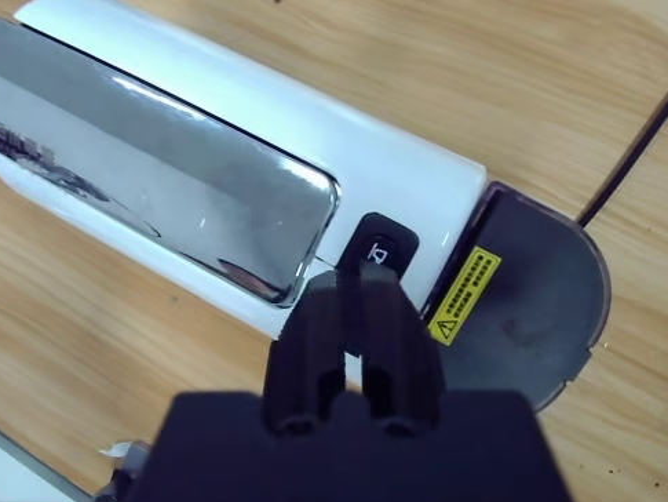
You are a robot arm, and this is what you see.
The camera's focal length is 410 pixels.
Question: When you look at this picture and think about how far things are from the camera, which would you say is nearer, point x=565, y=433 or point x=148, y=73?
Answer: point x=148, y=73

Question: How far away from the viewer does point x=433, y=83 sit?
Answer: 33 cm

Question: Give an estimate of the distance between point x=565, y=433 and point x=433, y=83.
Answer: 31 cm

